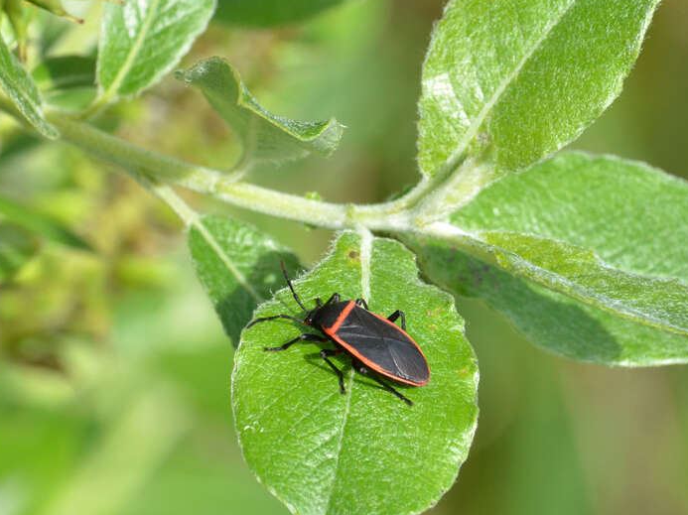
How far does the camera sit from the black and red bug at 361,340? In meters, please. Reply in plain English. The distance between the lens and the black and red bug at 361,340 is 0.13 metres.
